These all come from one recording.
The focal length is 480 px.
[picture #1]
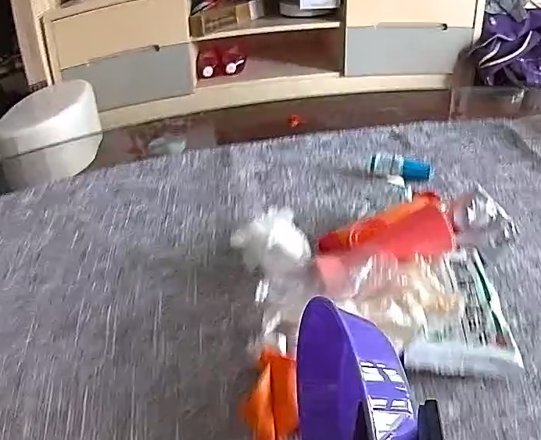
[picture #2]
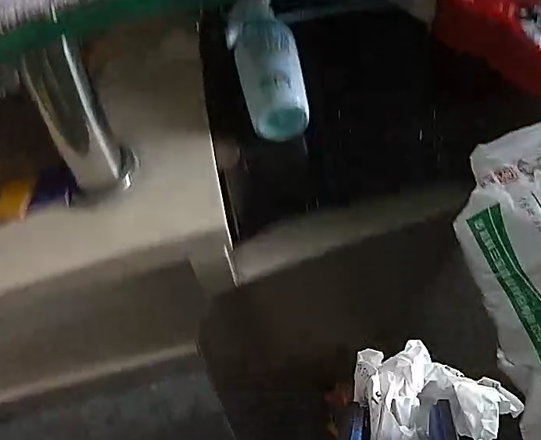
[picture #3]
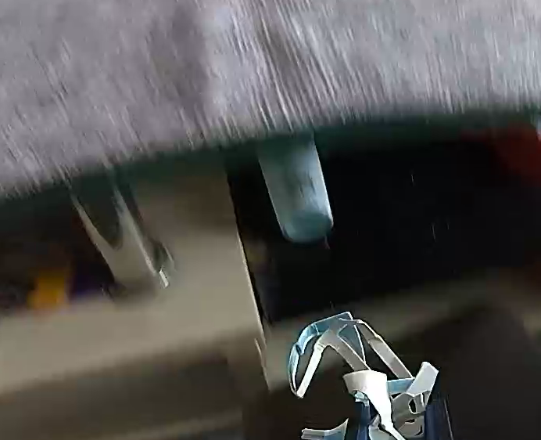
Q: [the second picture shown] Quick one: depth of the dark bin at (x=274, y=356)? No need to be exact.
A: It's about 9in away.
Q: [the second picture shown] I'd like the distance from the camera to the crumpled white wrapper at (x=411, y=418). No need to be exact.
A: Around 4in.
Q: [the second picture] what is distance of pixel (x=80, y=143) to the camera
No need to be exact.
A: I'd say 11in.
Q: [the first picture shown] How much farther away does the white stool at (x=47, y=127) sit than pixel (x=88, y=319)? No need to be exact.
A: That's about 33in.
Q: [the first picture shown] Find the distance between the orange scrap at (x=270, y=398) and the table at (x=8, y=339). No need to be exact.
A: It's about 9in.
